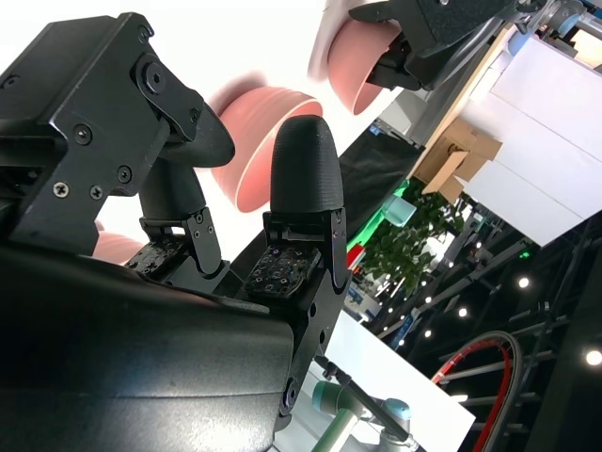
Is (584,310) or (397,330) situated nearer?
(584,310)

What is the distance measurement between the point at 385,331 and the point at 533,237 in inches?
121.26

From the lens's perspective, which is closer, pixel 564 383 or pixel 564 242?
pixel 564 383

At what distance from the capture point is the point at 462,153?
2106 mm

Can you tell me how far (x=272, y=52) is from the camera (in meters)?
0.33

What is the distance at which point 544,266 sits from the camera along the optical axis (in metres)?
4.49

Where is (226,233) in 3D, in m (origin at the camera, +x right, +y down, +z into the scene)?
(-0.107, 0.006, 0.512)

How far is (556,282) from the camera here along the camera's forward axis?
4128 mm

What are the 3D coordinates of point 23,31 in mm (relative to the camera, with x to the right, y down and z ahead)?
(-117, -83, 154)

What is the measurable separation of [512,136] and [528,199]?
464mm

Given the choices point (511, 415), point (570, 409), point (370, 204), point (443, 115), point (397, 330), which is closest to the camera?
point (370, 204)

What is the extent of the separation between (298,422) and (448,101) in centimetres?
179.0

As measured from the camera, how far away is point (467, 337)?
488.9 centimetres

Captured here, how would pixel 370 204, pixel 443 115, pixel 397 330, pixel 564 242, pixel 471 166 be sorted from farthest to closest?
pixel 397 330 → pixel 564 242 → pixel 471 166 → pixel 443 115 → pixel 370 204

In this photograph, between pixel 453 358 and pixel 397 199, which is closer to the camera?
pixel 397 199

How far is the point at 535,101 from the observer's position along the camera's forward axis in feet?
6.19

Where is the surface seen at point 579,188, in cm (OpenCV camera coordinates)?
(155.4, -22.5, 206.5)

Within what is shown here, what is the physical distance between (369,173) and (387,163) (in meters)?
0.07

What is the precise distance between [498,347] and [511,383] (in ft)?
2.03

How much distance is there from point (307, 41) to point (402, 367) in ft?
6.52

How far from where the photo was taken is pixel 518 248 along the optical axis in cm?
456.5

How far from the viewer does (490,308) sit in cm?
477.7

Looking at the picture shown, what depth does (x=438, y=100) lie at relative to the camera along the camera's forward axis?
1.86 metres
